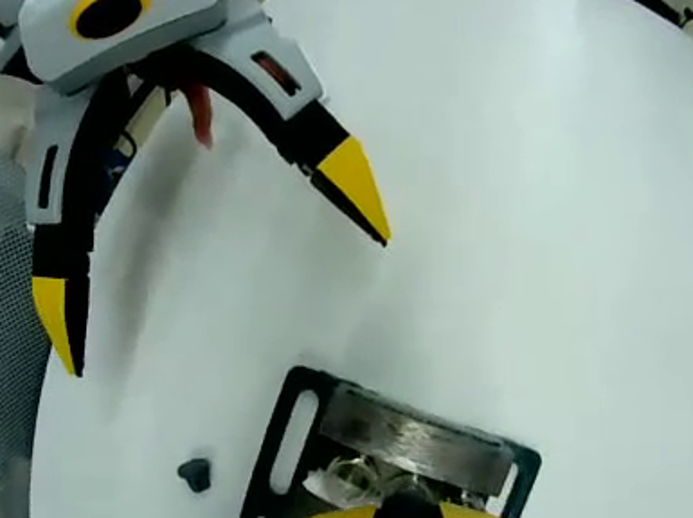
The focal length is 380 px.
Operator: What's the z-distance of the stopper at pixel 405,511 from the camera?
Robot: 10.4 cm
Operator: Which sits in front relative to the camera, point 245,24 or point 260,416?
Robot: point 245,24
Operator: i need the depth for point 458,351
Robot: 18.1 cm
